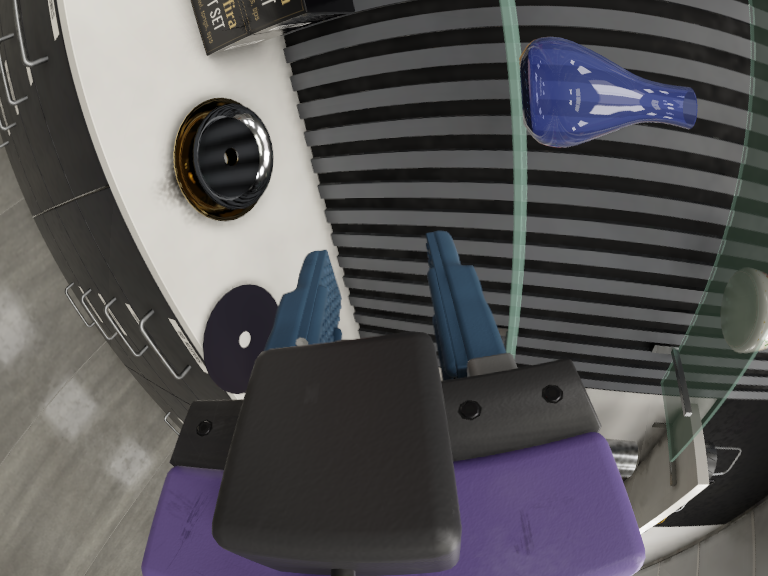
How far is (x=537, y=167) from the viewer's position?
1.763ft

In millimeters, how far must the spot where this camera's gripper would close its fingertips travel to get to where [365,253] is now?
672

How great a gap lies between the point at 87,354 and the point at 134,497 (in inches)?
26.76

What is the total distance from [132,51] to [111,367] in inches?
46.08

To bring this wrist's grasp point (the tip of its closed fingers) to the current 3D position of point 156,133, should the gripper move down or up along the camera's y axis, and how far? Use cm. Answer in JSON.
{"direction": "up", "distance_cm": 20.1}

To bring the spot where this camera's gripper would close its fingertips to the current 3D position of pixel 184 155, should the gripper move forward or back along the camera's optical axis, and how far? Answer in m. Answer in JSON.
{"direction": "forward", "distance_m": 0.267}

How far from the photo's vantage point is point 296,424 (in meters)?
0.04

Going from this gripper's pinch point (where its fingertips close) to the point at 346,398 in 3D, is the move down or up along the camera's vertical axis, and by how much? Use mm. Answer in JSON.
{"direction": "down", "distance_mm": 25}

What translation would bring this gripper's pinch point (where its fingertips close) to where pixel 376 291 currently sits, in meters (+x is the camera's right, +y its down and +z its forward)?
(-0.018, 0.018, 0.729)

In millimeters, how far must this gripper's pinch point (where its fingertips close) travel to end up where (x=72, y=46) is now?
465

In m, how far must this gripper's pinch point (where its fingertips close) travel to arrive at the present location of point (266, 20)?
0.43

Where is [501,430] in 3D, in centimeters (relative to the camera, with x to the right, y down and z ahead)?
(2.2, 2.7, 6.1)

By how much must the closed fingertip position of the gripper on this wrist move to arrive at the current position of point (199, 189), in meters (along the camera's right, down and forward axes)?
(-0.276, -0.138, 0.304)

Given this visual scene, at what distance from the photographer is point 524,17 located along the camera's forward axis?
1.284ft

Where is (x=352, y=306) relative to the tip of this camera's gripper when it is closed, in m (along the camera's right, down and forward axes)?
(-0.085, 0.060, 0.794)

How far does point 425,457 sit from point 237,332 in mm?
594

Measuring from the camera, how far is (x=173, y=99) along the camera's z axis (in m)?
0.39

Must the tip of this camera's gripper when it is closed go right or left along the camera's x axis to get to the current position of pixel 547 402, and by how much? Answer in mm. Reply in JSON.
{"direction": "right", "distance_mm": 34}

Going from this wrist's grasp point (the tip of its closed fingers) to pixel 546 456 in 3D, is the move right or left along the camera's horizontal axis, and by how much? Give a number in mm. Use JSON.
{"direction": "right", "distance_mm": 30}

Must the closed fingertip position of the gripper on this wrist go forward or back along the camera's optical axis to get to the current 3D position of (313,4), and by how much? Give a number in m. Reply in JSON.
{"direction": "forward", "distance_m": 0.181}
